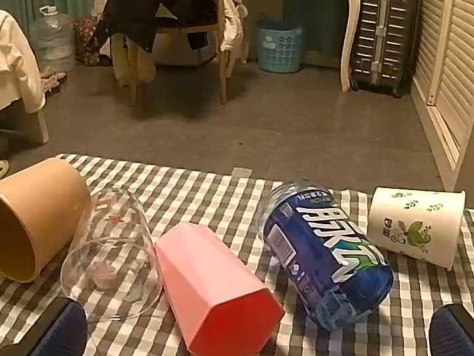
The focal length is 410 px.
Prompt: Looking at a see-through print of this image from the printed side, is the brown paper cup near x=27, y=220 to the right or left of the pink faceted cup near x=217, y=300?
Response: left

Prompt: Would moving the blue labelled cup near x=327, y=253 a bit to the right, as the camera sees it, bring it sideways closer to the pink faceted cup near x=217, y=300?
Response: no

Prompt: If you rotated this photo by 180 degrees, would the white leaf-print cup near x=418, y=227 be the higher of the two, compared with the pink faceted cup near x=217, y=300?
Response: no

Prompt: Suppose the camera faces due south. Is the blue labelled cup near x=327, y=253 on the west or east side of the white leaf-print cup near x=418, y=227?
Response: east

